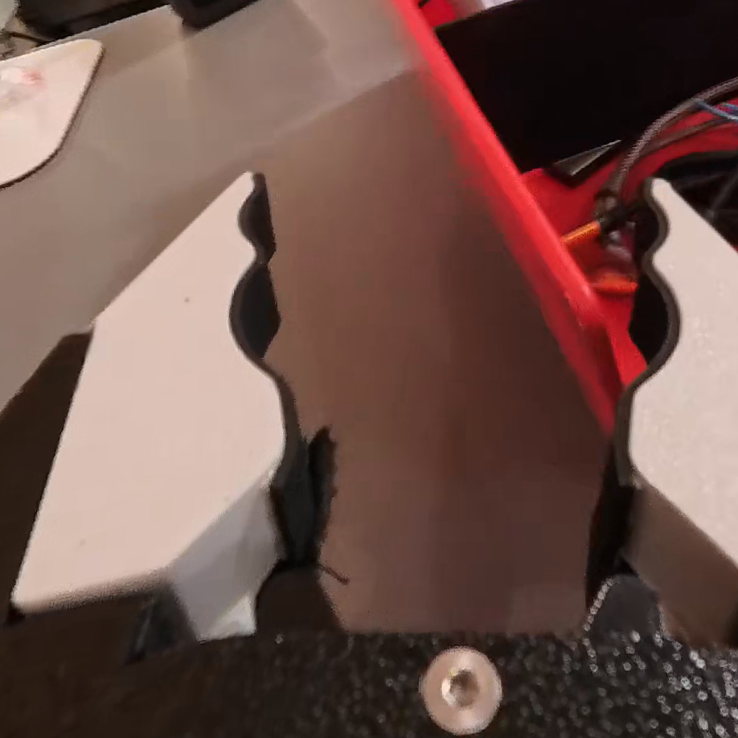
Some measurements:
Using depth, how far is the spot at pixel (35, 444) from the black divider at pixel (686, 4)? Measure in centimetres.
23.2 centimetres
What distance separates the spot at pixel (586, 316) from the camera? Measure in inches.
4.7 inches
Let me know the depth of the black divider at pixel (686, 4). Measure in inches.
7.7 inches
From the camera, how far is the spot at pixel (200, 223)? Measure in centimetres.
11.5 centimetres
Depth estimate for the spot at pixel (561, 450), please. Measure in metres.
0.203 metres
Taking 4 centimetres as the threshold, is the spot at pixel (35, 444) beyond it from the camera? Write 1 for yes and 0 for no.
1
